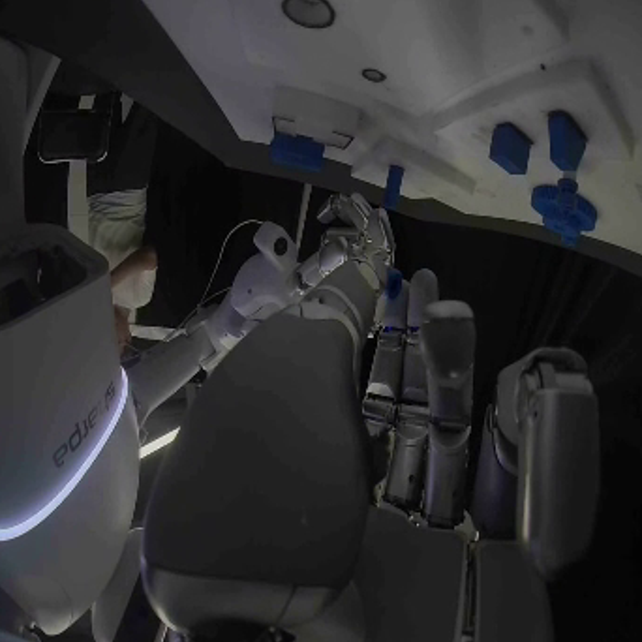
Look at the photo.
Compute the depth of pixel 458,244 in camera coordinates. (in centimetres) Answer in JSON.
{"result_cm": 107.1}
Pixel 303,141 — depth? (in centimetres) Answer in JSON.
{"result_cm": 24.8}
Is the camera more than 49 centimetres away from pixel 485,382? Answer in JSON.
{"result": true}
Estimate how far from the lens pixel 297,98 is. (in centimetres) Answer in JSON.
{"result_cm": 16.3}
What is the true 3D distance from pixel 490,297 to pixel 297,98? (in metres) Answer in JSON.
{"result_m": 1.130}
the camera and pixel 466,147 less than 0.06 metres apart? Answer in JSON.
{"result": false}
